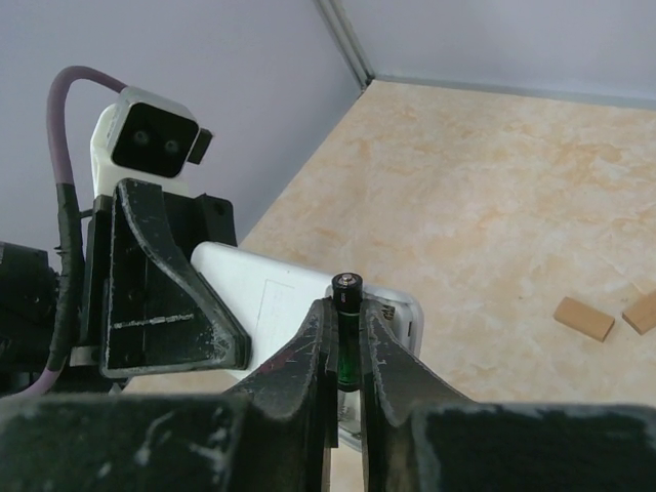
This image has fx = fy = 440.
[request] Estimate how far from the lens the spot at (603, 377) is. Roughly is fine.
[reply] 40 cm
[request] Which lies at a shorter distance from the camera: the spot at (384, 112) or the spot at (640, 255)?
[reply] the spot at (640, 255)
[request] depth of the spot at (31, 50)
Roughly is fine.
[reply] 55 cm
[request] Quick one: depth of the spot at (40, 313)? Roughly is fine.
[reply] 27 cm
[request] Report the depth value at the spot at (363, 210). Roughly is fine.
[reply] 67 cm
